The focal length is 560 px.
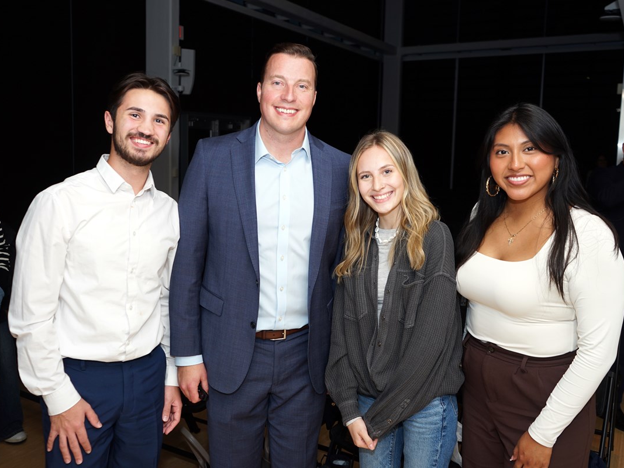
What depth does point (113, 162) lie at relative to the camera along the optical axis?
1.80 meters

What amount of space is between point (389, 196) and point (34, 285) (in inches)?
43.6

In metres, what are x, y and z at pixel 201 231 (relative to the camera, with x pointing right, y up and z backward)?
(-0.37, 0.01, -1.87)

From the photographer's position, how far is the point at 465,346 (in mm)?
1852

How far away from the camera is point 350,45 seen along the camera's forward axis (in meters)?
9.48

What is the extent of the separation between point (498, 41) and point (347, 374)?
907 cm

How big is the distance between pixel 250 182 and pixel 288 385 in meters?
0.72

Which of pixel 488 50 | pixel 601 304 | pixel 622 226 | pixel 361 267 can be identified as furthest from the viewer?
pixel 488 50

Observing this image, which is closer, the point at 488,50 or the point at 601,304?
the point at 601,304

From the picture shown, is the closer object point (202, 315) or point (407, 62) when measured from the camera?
point (202, 315)

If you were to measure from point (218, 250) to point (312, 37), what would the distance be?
23.1 feet

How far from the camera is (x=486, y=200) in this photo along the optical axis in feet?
6.30

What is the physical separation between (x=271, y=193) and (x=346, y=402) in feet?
2.46

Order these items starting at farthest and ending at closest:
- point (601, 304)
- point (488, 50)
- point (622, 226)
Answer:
point (488, 50) → point (622, 226) → point (601, 304)

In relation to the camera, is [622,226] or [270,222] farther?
[622,226]

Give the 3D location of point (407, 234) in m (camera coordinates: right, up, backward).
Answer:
(0.31, 0.00, -1.80)

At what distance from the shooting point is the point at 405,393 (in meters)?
1.70

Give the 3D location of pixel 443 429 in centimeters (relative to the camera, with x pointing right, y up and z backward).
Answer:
(42, -62, -174)

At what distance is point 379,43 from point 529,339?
904cm

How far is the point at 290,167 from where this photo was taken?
1973 millimetres

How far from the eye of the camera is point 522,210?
69.8 inches

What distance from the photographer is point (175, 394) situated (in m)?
2.00

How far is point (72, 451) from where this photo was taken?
1717 mm
